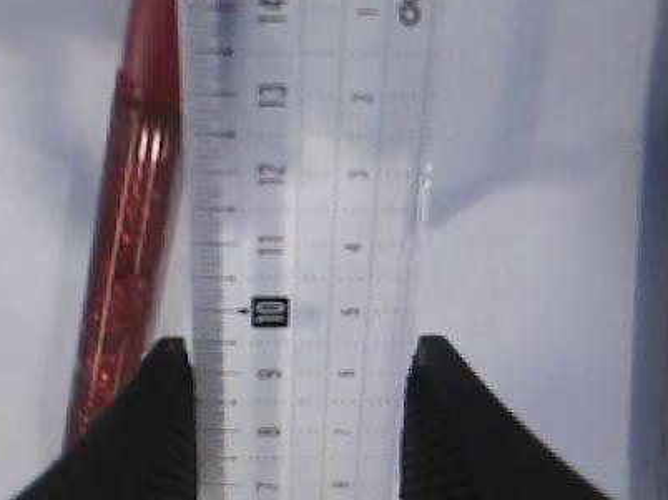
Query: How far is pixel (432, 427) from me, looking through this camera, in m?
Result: about 0.098 m
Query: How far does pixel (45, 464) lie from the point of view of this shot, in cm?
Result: about 19.0 cm
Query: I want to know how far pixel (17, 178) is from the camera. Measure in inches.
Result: about 6.3 in
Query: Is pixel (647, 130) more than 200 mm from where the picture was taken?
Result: no
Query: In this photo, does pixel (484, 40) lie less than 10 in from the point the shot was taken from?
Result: yes
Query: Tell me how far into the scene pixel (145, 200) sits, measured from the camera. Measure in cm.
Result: about 14.3 cm
